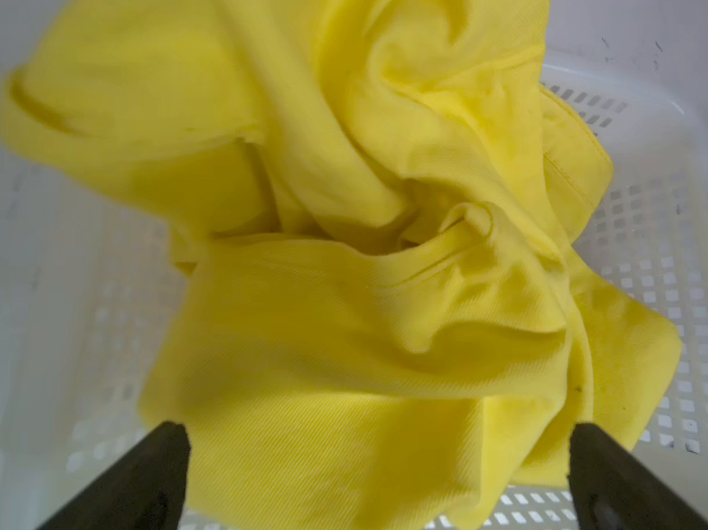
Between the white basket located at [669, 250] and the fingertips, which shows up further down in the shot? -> In the shot, the fingertips appear further down.
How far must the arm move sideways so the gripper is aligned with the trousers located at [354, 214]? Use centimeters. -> Just about 1.2 cm left.
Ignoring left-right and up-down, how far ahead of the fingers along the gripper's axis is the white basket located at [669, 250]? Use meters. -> Looks like 0.164 m.
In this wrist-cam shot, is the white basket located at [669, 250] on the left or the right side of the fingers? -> Right.
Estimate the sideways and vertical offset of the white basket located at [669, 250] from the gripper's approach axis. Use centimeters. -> Move the gripper 19.6 cm right and 4.7 cm down.
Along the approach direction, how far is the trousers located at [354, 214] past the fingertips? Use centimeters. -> Estimated 10.8 cm.
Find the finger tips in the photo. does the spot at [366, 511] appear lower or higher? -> The spot at [366, 511] is lower in the photo.
